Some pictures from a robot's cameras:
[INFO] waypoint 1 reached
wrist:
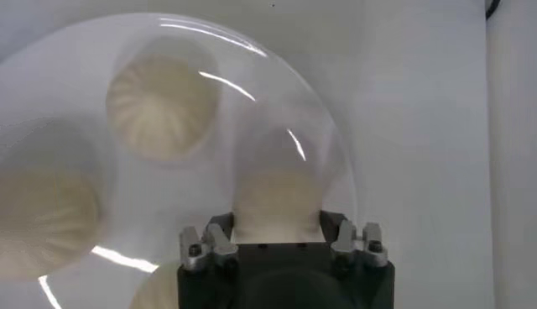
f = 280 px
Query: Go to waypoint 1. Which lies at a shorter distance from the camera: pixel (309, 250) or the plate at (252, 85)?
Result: pixel (309, 250)
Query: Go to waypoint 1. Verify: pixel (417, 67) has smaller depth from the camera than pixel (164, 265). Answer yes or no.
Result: no
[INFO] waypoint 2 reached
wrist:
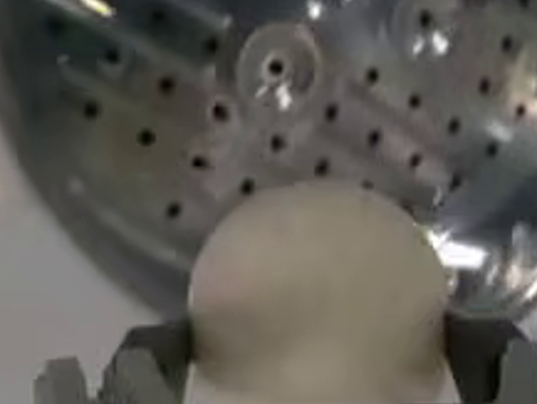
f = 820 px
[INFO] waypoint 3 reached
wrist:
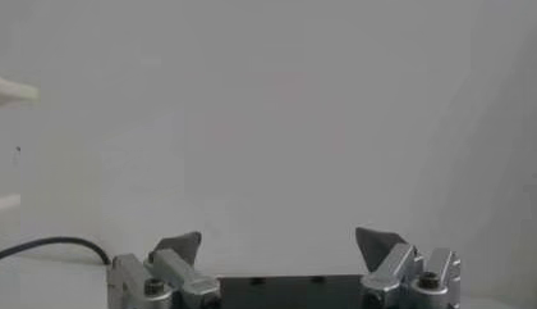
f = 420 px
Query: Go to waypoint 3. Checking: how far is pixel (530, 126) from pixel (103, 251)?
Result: 55.8 cm
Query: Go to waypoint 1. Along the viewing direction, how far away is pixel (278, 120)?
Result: 24.9 cm
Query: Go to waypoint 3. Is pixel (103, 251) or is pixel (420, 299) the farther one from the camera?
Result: pixel (103, 251)
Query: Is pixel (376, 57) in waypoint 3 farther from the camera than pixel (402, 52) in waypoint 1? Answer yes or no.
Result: yes
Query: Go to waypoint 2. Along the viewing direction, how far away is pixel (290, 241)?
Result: 23.8 cm
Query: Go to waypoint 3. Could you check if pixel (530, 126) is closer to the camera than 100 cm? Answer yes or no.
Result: yes
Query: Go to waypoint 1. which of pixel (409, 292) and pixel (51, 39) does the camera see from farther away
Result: pixel (409, 292)
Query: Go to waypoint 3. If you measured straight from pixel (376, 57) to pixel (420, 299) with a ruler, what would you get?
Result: 41.7 cm
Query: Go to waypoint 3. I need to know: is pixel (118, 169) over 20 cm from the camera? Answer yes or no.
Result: yes
